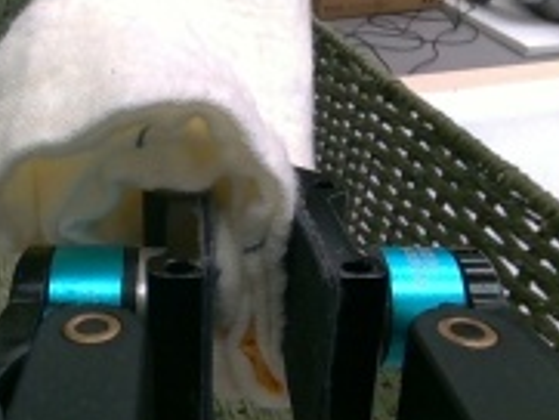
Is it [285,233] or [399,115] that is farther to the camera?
[399,115]

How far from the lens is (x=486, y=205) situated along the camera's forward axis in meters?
0.279

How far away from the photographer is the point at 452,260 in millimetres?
87

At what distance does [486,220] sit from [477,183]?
1.5 centimetres

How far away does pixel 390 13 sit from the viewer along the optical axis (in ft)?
8.861

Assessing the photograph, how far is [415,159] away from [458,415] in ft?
0.860

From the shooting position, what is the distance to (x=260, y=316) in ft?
0.341

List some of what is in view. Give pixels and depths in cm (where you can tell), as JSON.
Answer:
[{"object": "cloth", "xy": [168, 38]}, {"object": "basket", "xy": [523, 239], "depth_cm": 26.3}]

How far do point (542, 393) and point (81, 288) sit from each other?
0.162ft

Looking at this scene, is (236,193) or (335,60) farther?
(335,60)

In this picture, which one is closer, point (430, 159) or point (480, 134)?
point (430, 159)

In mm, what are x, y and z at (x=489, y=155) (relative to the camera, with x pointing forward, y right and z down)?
(275, 80, -21)

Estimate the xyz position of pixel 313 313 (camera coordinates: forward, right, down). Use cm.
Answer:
(8.6, 0.4, 1.3)

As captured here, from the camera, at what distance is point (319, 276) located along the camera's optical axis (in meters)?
0.083

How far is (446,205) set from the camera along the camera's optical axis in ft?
0.990

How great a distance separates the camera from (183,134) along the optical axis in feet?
0.316

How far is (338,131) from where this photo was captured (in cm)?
37.6

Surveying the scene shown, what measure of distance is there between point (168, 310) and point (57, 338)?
0.051 feet
